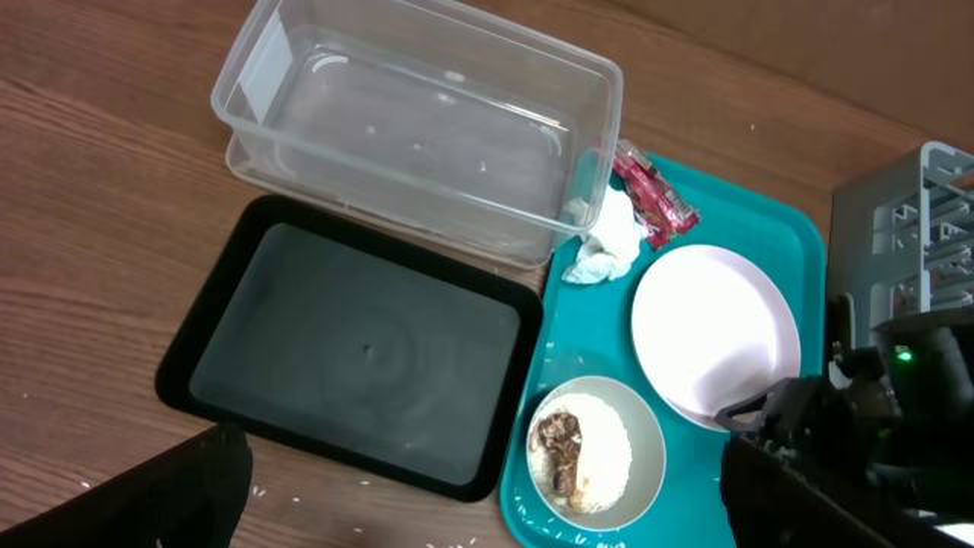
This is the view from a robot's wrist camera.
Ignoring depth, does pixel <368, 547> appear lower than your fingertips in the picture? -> Yes.
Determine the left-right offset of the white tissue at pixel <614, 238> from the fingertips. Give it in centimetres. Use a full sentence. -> Centering the tool tip on the white tissue at pixel <614, 238> calls for a sideways translation of 12.1 cm to the right.
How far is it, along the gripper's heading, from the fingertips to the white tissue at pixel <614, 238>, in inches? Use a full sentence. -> The forward distance from the fingertips along the approach axis to the white tissue at pixel <614, 238> is 14.8 in.
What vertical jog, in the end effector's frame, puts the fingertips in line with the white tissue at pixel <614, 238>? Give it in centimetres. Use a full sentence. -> The up/down offset of the white tissue at pixel <614, 238> from the tool axis, in the gripper frame, is 10.6 cm down.
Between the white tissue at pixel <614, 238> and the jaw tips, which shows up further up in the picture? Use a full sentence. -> The white tissue at pixel <614, 238> is further up in the picture.
